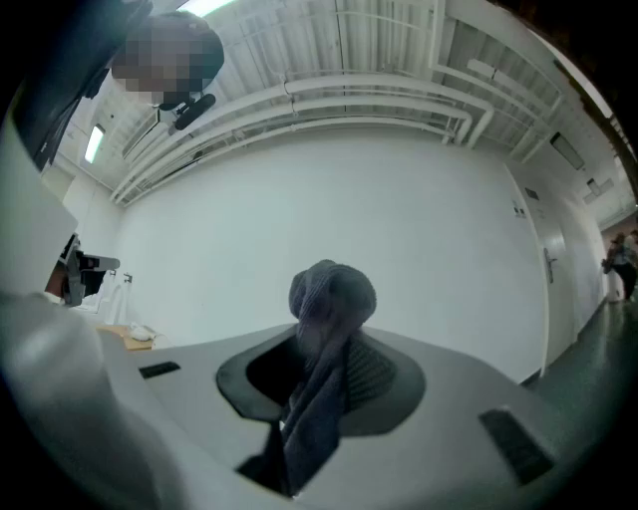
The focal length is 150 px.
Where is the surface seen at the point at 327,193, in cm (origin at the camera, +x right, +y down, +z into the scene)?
(4.0, -37.8, 93.6)

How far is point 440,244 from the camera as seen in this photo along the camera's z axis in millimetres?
733

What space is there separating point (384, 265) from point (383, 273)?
43mm

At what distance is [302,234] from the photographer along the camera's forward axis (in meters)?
0.87

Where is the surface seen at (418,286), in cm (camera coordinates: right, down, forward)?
(50.2, 18.0, 68.5)

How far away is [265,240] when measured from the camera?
2.929 feet

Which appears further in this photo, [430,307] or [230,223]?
[230,223]

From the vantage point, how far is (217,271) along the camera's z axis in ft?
2.87

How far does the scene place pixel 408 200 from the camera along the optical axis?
2.776 ft

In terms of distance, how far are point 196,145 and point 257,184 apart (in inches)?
42.06

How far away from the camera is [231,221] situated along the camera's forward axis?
988 millimetres

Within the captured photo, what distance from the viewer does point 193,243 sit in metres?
0.99

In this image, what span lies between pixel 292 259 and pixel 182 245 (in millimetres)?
1040

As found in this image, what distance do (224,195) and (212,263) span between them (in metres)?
0.59

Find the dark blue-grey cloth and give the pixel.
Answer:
[330, 298]

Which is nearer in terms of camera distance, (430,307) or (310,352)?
(310,352)

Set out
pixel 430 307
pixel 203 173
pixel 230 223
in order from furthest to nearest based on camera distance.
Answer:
pixel 203 173 > pixel 230 223 > pixel 430 307

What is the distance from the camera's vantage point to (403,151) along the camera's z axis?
0.99 metres
